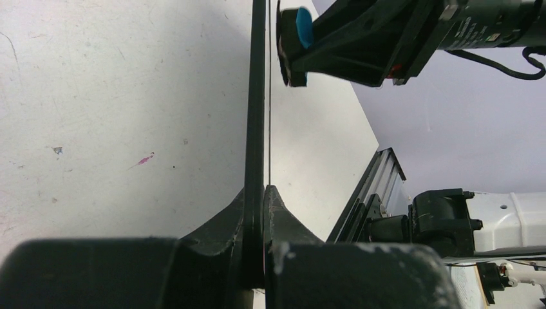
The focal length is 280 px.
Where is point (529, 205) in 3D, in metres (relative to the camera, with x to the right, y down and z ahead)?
(0.308, 0.057, 0.328)

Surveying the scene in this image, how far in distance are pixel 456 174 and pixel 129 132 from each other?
2.235 feet

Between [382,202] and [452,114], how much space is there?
0.25 metres

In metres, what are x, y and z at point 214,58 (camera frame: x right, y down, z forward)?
(-0.063, -0.110, 0.306)

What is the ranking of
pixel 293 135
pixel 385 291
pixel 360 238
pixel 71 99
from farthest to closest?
pixel 360 238 > pixel 293 135 > pixel 71 99 > pixel 385 291

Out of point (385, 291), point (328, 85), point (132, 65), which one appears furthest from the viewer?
point (328, 85)

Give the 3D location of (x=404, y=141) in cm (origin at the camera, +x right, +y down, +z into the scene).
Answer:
(31.5, -4.0, 65.8)

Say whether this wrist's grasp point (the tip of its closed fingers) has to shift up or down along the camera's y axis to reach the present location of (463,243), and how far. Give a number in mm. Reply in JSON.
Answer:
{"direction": "down", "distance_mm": 91}

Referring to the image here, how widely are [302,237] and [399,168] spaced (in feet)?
2.25

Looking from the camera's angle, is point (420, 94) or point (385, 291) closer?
point (385, 291)

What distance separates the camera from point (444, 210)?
0.36m

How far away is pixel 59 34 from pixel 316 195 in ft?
1.03

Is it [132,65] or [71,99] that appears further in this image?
[132,65]

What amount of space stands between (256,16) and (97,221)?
6.19 inches

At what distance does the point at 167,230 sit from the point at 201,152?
0.252 feet

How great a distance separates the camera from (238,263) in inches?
2.69

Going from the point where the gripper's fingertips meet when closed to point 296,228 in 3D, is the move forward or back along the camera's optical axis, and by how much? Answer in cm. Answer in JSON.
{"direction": "back", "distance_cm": 6.4}

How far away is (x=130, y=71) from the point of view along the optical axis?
0.23m

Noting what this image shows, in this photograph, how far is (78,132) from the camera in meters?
0.18

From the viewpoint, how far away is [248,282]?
0.09 metres

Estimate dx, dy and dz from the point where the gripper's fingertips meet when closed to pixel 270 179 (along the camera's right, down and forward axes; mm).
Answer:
(4, 7, 166)

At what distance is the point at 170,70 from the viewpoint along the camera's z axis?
256mm

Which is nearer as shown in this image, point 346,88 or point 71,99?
point 71,99

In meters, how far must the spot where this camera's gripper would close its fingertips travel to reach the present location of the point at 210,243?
0.08

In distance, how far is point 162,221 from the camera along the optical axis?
20.9cm

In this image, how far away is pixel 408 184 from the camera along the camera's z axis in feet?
2.29

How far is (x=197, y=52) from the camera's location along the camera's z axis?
0.949 ft
